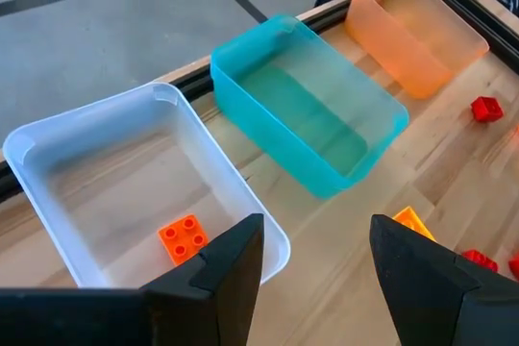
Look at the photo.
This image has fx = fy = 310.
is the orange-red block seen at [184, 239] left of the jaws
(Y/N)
Y

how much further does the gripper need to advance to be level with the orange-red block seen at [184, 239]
Looks like 0.123 meters.

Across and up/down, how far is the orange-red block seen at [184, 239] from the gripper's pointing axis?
Move 0.100 meters to the left and 0.080 meters down.

